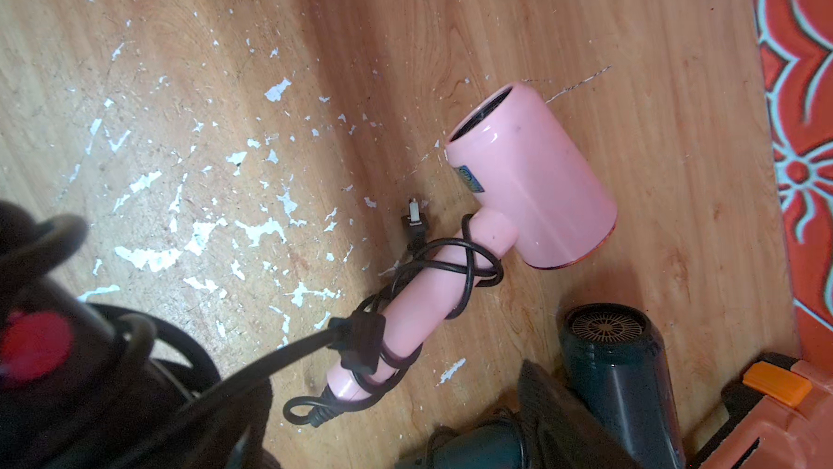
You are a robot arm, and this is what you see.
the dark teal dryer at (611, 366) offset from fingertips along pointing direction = 0.100 m.
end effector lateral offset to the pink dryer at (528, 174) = 0.084 m to the right.
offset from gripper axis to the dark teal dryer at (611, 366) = 0.163 m to the right, 0.121 m down.
